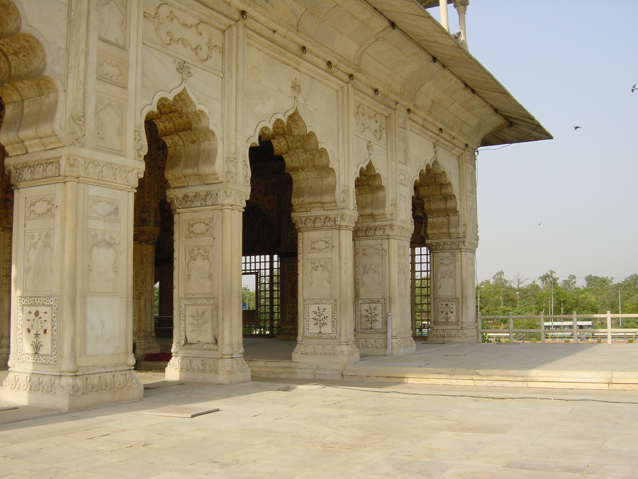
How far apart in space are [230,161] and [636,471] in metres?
6.15

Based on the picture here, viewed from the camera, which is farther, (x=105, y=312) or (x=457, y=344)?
(x=457, y=344)

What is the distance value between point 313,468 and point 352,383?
5749mm

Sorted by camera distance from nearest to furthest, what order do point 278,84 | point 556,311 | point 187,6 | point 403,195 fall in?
point 187,6
point 278,84
point 403,195
point 556,311

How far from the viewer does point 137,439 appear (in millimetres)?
5309

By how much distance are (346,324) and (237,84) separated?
437cm

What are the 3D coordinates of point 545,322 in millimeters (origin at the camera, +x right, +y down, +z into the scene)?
(21883, 8016, 64000)

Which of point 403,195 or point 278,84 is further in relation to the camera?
point 403,195

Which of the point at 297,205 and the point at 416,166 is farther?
the point at 416,166

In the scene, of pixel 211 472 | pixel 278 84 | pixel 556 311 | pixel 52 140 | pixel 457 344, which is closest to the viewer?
pixel 211 472

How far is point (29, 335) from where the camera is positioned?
6672 mm

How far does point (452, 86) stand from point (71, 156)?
10070 millimetres

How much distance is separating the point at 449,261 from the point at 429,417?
1059 cm

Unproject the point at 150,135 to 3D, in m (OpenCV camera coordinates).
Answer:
(-3.53, -2.17, 13.88)

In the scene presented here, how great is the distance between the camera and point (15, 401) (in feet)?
21.9

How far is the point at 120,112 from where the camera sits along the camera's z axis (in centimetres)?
718

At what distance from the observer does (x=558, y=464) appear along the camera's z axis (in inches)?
177

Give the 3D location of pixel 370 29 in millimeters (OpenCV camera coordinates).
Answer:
(869, -3564, 11242)

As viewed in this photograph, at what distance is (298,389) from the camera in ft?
28.6

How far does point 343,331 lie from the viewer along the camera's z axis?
1101 cm

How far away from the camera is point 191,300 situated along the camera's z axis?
29.7 ft

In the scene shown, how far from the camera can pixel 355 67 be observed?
1184 cm

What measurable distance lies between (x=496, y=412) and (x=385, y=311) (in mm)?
6030
